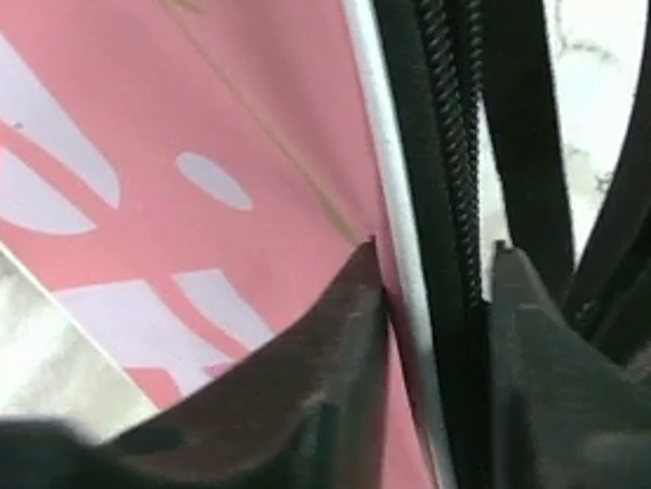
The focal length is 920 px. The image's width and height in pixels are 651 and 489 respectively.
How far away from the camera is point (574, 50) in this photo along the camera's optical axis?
13.69 inches

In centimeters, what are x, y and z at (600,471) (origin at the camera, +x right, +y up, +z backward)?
(1.0, -0.8, -3.4)

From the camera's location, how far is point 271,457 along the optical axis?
71 millimetres

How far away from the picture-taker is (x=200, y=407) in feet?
0.291

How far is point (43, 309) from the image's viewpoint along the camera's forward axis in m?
0.293

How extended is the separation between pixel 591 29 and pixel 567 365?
285mm

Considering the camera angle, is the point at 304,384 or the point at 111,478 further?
the point at 304,384

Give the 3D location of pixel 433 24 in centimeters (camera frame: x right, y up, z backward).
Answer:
(1.2, 2.5, -10.1)

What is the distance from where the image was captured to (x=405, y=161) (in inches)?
4.27

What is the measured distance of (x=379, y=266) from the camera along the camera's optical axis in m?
0.133

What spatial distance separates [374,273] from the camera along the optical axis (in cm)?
13.1

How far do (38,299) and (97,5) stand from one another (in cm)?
12.8

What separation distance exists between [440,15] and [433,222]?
2.6 cm

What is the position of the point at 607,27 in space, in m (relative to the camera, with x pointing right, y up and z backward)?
(0.112, 0.087, -0.352)

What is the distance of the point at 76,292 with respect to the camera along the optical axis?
0.280 metres

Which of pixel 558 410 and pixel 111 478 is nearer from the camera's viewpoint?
pixel 111 478

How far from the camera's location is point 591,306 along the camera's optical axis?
14.8 cm

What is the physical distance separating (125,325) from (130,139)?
0.270ft

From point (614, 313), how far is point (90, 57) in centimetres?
12.2

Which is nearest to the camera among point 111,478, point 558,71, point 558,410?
point 111,478

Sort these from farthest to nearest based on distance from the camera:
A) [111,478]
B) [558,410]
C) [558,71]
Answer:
[558,71] > [558,410] > [111,478]
